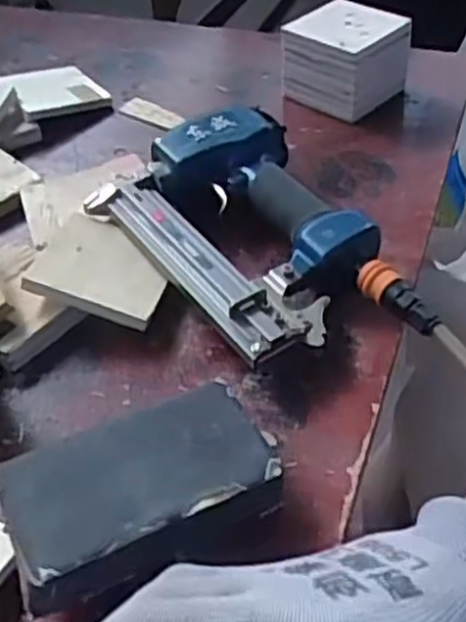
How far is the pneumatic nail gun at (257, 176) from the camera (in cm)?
56.5
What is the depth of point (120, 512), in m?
0.392
